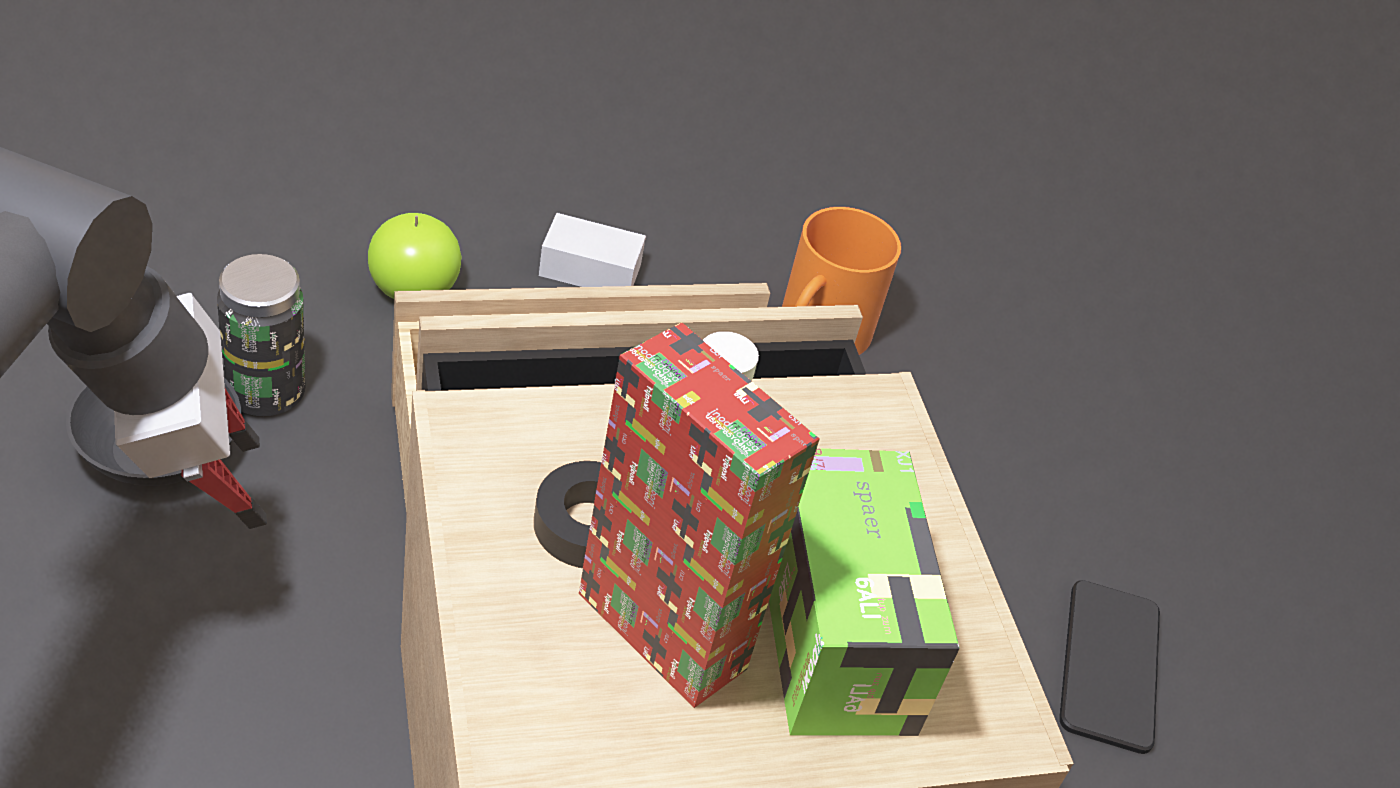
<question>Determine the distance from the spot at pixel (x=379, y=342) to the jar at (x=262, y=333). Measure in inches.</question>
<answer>~6.2 inches</answer>
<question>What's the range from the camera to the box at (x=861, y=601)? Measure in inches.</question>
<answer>~30.2 inches</answer>
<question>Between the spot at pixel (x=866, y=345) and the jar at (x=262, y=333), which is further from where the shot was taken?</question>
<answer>the spot at pixel (x=866, y=345)</answer>
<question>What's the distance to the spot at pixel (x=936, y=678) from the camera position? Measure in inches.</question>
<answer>~30.5 inches</answer>
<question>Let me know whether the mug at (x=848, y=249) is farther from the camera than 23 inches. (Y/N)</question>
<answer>Y</answer>
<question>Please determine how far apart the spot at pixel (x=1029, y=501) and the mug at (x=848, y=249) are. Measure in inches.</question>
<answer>~10.9 inches</answer>
